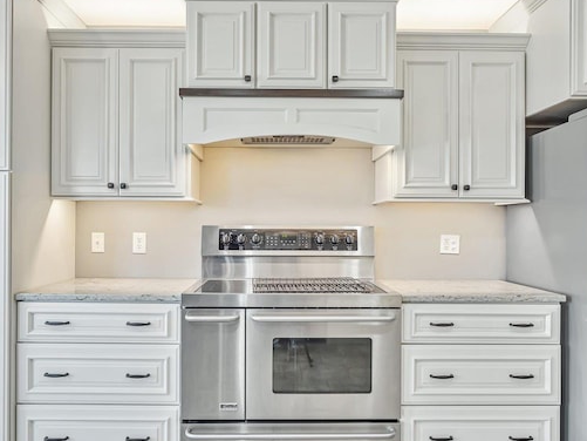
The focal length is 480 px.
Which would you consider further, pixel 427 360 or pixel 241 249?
pixel 241 249

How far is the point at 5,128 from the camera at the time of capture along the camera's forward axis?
212 cm

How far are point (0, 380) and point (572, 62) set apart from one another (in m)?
2.99

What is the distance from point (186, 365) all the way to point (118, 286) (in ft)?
1.91

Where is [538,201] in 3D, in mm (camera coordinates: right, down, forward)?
(1280, -100, 2523)

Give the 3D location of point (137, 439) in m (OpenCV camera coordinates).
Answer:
(-0.72, 1.01, 2.17)

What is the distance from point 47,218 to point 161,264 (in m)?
0.68

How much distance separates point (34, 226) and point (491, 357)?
2.31 metres

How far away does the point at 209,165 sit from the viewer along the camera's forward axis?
2.85 metres

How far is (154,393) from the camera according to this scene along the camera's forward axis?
2.18m

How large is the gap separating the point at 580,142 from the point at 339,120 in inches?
43.0

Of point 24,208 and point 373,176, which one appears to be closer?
point 24,208

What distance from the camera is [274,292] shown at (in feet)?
7.32

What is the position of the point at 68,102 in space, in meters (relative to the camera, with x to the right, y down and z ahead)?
(-1.19, -0.62, 2.49)

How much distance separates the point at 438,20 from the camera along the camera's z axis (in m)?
2.93

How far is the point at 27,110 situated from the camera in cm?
227

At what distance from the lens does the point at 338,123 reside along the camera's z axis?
7.86ft

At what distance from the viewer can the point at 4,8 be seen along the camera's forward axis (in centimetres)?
214

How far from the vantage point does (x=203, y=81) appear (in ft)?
7.80

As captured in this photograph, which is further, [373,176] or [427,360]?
[373,176]

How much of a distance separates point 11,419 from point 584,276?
2658mm
